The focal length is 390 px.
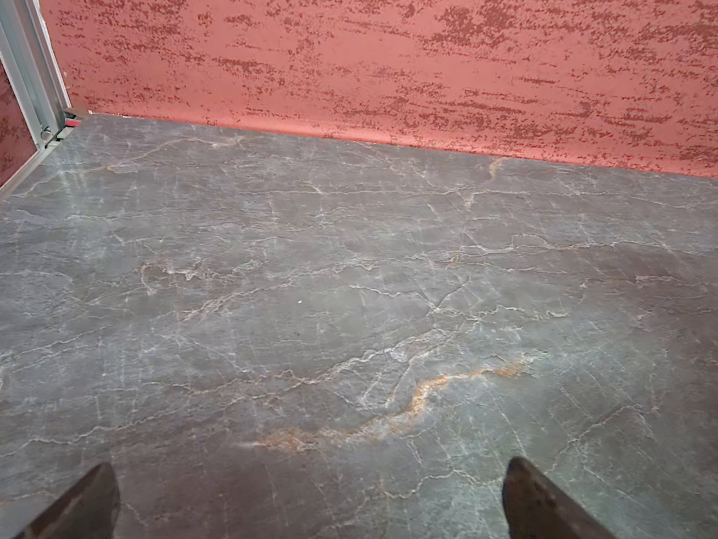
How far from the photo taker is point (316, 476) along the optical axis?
0.185 meters

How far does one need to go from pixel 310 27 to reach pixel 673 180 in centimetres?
40.9

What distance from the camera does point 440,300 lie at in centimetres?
27.7

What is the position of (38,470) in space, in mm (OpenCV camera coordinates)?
(-145, 85, 160)

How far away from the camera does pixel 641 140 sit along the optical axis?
477 millimetres

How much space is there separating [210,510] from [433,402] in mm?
124

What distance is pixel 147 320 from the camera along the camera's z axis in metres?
0.222

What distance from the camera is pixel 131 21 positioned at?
347mm

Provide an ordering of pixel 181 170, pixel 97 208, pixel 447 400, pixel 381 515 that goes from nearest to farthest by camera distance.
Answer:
pixel 381 515 < pixel 447 400 < pixel 97 208 < pixel 181 170

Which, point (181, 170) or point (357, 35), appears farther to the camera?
point (357, 35)

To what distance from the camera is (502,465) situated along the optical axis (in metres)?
0.208

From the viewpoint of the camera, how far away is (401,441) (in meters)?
0.205

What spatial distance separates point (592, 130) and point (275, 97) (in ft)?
1.158

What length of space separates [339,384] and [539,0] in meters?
0.367

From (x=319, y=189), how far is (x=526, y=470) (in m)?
0.283

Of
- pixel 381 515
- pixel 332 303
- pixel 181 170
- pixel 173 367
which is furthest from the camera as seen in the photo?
pixel 181 170

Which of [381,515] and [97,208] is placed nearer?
[381,515]

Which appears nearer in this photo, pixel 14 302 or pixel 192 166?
pixel 14 302

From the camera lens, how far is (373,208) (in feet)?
1.106

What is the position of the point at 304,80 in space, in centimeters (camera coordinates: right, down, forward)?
(-5.9, -18.6, 39.9)

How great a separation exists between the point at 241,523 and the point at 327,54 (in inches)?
14.78

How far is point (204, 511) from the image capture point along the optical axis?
0.165 metres

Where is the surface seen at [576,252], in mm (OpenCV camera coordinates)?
(174, -14, 341)
